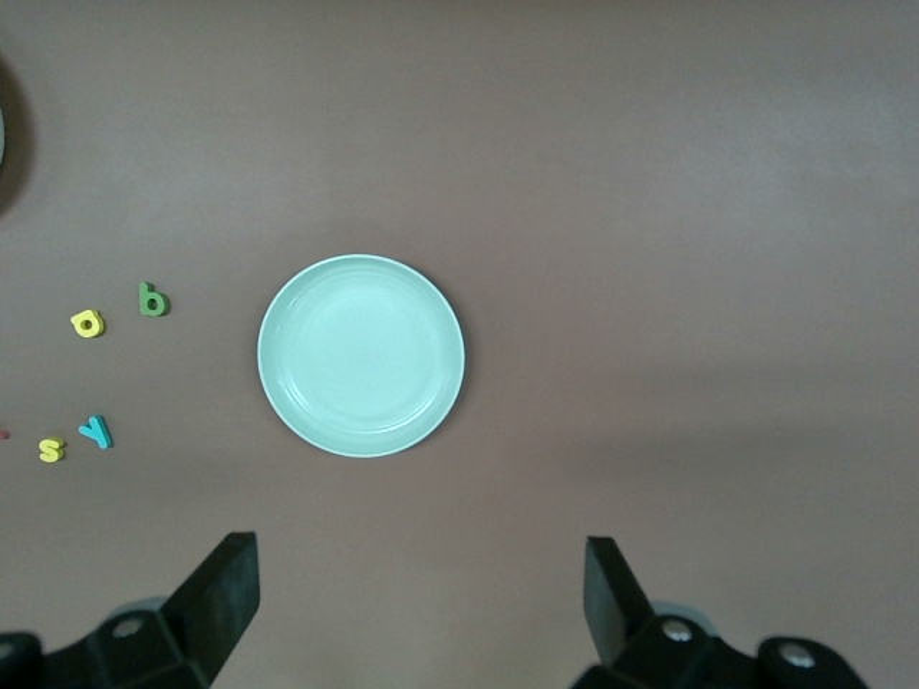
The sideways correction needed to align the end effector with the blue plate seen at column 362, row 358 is 3.4 inches left.
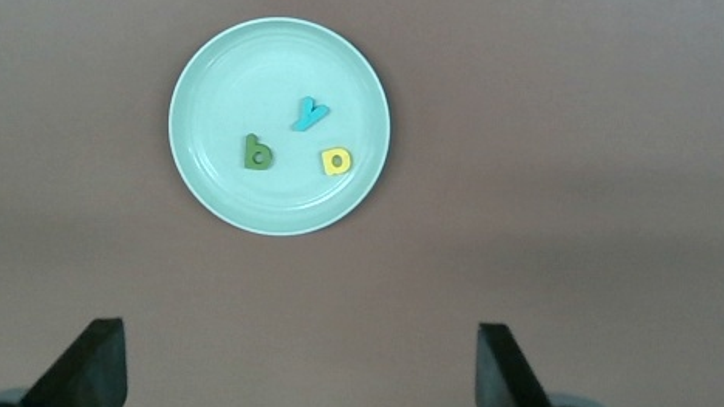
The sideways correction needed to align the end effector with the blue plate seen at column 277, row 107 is 1.9 inches left.
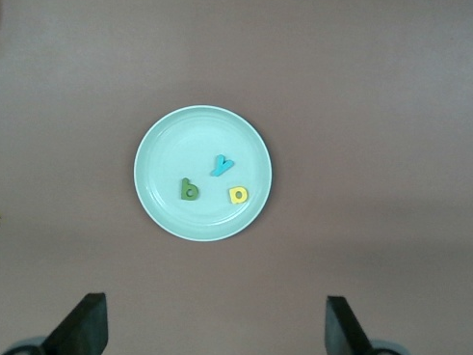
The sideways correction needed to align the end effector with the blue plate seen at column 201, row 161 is 1.9 inches left.
